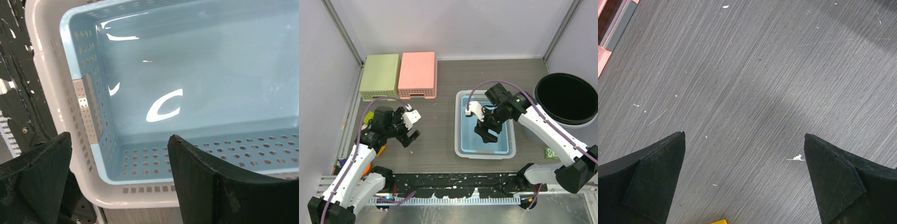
Could you work out how far sideways the hand has to go to line up with the blue basket near <208, 70>?
Answer: 12.2 centimetres to the right, approximately.
Determine if the end effector, advanced 30 centimetres along its pointing direction, would still be short of the blue basket near <208, 70>.
Answer: No
